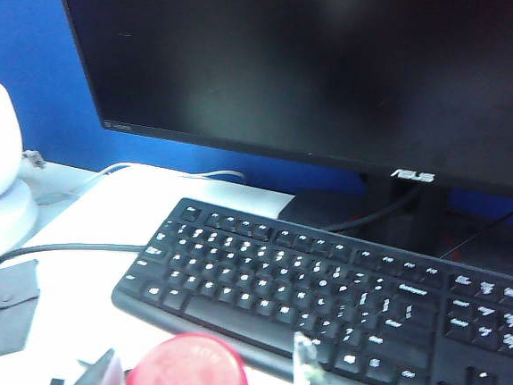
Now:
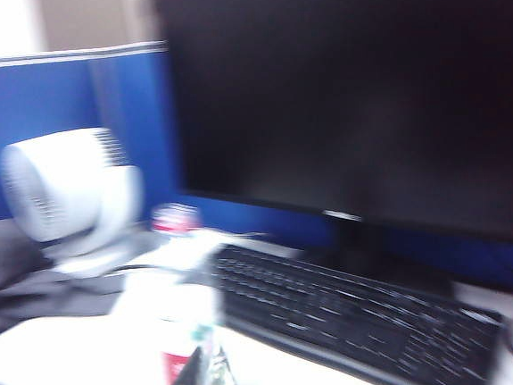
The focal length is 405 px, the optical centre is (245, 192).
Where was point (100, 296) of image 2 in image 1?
[1, 311]
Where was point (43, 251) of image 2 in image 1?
out of view
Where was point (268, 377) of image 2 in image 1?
out of view
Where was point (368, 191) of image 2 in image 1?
[485, 141]
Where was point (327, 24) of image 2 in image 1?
out of view
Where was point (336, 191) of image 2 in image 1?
[419, 138]
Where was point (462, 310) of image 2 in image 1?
out of view
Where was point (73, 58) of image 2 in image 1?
out of view
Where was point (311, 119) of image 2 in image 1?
out of view
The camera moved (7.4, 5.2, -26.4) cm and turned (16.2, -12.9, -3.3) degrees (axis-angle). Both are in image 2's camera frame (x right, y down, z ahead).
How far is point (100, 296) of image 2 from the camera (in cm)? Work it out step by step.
In image 1: (1, 311)
Lens distortion: small
With the camera's turn undone = (1, 311) rotated by (-16.2, 12.9, 3.3) degrees = (82, 416)
Shift in y = 416 - 296 = 120 px
Pixels from centre = 416 - 192 = 224 px
Depth = (focal length * move down - pixels from centre * move ahead) / shift = (405 * 5.2 - 224 * (-26.4)) / 120 = (2106 - (-5913.6)) / 120 = 8019.6 / 120 = 66.8 cm
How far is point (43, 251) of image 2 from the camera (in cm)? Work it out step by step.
In image 1: out of view, so can't triangulate
Depth by eye ~ 76.4 cm
